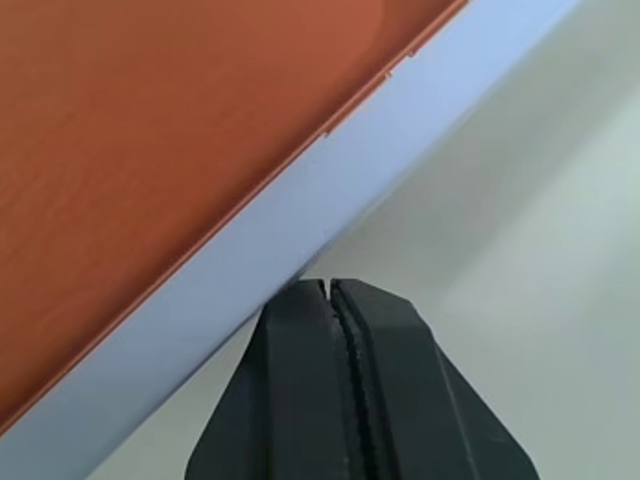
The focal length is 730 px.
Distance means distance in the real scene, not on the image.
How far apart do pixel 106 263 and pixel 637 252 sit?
0.10 metres

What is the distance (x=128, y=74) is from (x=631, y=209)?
94 millimetres

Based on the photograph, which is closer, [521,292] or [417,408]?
[417,408]

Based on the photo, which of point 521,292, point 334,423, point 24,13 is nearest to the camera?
point 334,423

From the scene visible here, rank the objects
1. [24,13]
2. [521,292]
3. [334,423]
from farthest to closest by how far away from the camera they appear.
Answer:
1. [521,292]
2. [24,13]
3. [334,423]

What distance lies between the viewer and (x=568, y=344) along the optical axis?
13.2cm

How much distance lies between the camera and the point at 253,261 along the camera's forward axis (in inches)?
3.34

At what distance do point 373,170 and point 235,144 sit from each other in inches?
0.69

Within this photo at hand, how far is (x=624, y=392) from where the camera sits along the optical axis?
0.13 meters

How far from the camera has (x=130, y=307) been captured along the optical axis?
0.278ft

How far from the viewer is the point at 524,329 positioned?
0.432 feet

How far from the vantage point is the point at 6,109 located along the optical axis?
0.09 metres

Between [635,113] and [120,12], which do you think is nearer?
[120,12]

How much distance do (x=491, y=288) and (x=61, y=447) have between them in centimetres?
8.1

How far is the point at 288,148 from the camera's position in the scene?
91 millimetres

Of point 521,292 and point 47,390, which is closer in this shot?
point 47,390

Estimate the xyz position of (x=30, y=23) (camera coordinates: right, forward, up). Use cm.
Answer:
(-3.8, 9.2, 2.8)

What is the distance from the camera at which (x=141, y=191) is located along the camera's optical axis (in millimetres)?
90

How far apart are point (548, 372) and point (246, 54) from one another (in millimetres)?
78

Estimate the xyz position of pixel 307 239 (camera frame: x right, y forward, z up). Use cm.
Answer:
(-0.2, 8.7, 0.0)

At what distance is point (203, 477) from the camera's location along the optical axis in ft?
0.21

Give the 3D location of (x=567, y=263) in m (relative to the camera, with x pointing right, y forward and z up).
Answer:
(0.044, 0.134, -0.004)

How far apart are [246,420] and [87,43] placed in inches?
2.10
